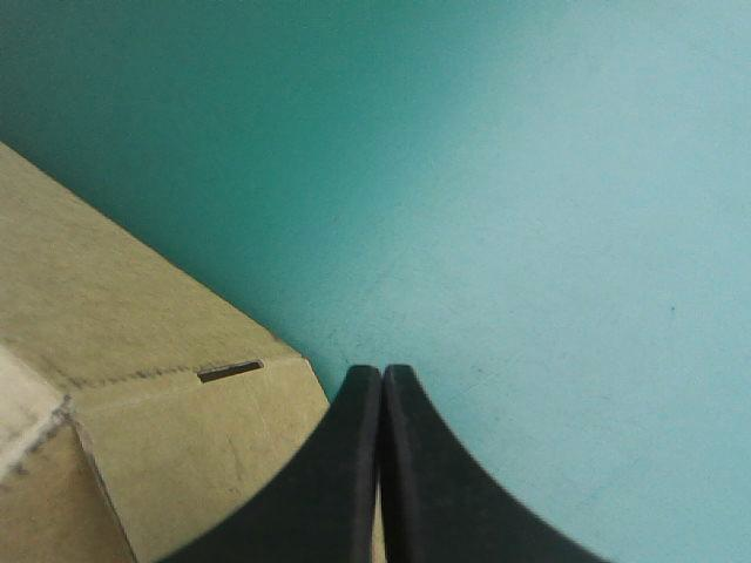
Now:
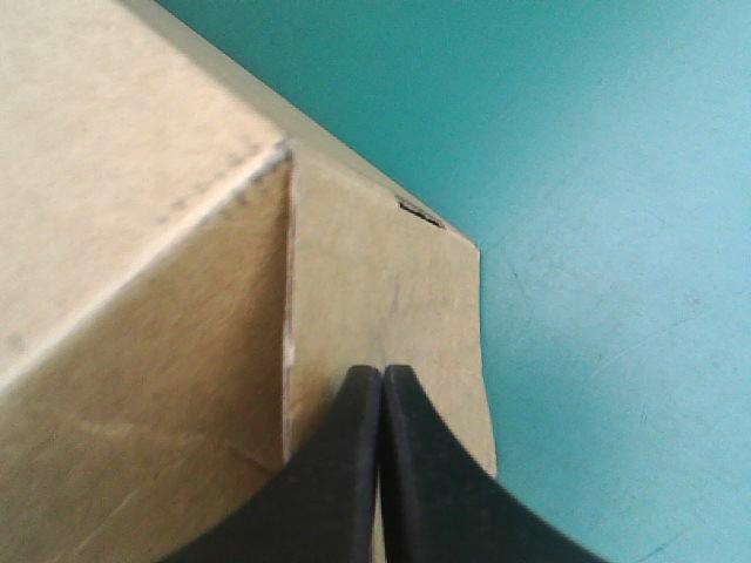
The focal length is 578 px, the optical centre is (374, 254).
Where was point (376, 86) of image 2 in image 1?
[223, 208]
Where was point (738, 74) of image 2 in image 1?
[489, 203]
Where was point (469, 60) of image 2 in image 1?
[300, 188]
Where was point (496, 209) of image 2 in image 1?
[329, 307]
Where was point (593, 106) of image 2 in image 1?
[394, 225]
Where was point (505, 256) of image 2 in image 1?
[338, 344]
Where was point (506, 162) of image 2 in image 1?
[334, 269]
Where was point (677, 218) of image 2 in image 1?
[458, 308]
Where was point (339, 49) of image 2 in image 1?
[189, 177]
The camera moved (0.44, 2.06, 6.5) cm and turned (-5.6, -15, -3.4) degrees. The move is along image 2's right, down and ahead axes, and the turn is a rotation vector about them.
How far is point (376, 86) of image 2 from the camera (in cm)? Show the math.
In image 1: (223, 208)
Lens distortion: small
Without the rotation = (223, 208) rotated by (5.6, 15, 3.4) degrees = (381, 148)
Disparity in y = 148 - 86 = 62 px
Pixels from centre = 148 - 254 = -106 px
Depth = (focal length · move down - pixels from centre · move ahead) / disparity = (578 · 2.06 - (-106) · 6.5) / 62 = (1190.68 - (-689)) / 62 = 1879.68 / 62 = 30.3 cm
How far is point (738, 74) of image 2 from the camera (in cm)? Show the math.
In image 1: (489, 203)
Lens distortion: small
Without the rotation = (489, 203) rotated by (5.6, 15, 3.4) degrees = (667, 150)
Disparity in y = 150 - 74 = 76 px
Pixels from centre = 150 - 254 = -104 px
Depth = (focal length · move down - pixels from centre · move ahead) / disparity = (578 · 2.06 - (-104) · 6.5) / 76 = (1190.68 - (-676)) / 76 = 1866.68 / 76 = 24.6 cm
